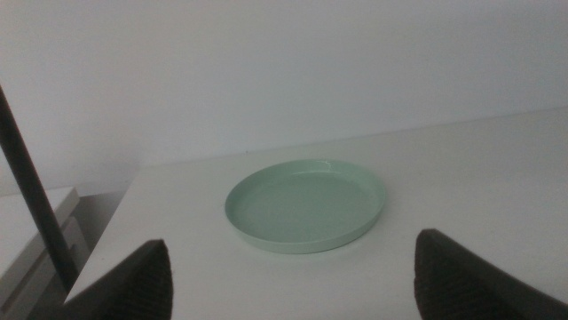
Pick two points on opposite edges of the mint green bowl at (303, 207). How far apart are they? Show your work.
Actual size ≈ 17.7 cm
Edges: (225, 206), (382, 206)
Size in the image = 382 - 225 = 157 px
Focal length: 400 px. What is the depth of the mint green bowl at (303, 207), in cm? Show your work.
Distance = focal length · actual size / size in the image = 400 · 17.7 / 157 = 45.1 cm
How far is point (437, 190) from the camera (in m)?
0.461
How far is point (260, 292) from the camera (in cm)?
34.8
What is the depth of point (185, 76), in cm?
57.9
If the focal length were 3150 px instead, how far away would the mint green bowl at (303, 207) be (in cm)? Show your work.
Distance = focal length · actual size / size in the image = 3150 · 17.7 / 157 = 355.1 cm
